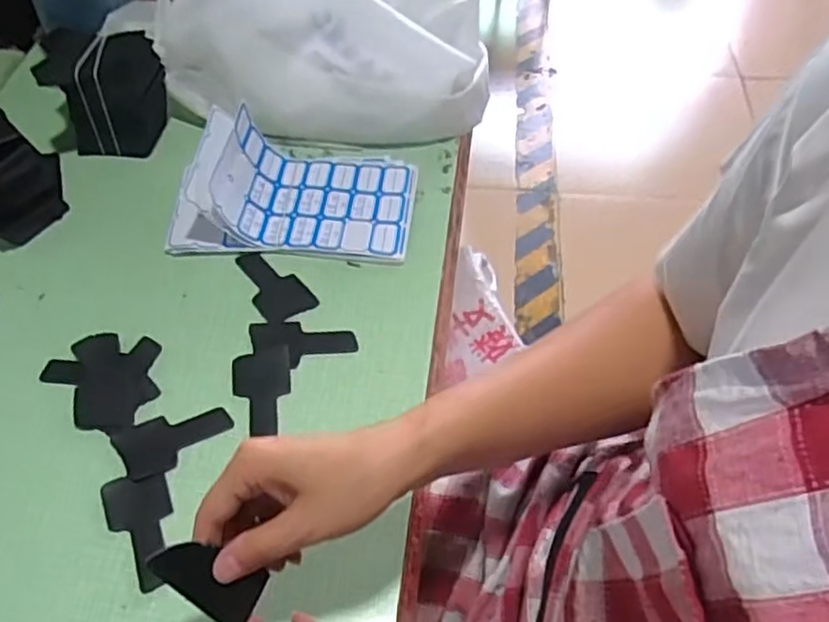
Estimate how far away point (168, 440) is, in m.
0.50
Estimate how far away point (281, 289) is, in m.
0.58
